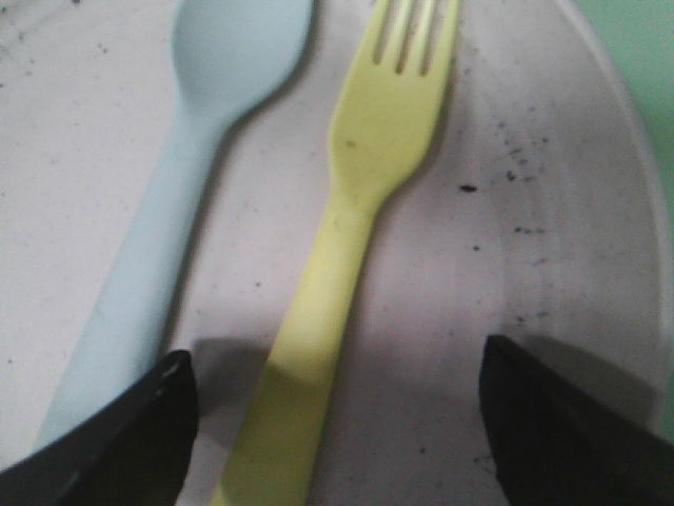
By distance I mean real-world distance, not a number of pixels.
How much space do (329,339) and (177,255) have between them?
43 mm

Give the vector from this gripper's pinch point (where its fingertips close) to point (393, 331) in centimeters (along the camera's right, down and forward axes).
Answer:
(1.2, -1.0, 1.1)

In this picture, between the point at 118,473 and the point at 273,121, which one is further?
the point at 273,121

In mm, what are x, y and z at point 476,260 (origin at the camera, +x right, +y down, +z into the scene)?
(35, 5, 127)

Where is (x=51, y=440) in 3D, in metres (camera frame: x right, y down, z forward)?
(-0.068, 0.048, 0.126)

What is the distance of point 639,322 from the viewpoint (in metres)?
0.113

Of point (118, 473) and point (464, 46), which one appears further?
point (464, 46)

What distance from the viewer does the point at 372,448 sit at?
0.125 metres

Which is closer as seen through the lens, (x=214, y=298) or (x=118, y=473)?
(x=118, y=473)

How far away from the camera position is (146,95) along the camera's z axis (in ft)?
0.457

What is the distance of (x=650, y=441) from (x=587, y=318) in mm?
46

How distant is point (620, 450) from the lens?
0.071 m

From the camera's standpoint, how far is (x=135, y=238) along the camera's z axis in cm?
12.9

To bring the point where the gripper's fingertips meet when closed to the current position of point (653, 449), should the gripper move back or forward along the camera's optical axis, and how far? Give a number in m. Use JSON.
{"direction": "back", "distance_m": 0.046}

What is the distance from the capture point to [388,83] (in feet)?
0.422

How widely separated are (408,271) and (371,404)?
0.110ft

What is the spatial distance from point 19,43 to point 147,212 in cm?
6.1

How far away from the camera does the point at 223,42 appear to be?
133mm

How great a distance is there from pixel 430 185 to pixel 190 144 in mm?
61

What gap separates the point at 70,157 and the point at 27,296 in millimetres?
38

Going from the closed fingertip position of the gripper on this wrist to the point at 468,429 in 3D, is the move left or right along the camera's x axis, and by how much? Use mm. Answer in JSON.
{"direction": "right", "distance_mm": 29}

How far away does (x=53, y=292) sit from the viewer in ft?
0.442

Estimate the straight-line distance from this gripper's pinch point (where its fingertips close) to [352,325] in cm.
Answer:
1.6

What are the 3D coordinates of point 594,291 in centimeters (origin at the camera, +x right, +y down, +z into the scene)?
(5.8, 1.1, 11.6)

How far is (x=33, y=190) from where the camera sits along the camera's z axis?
140 mm
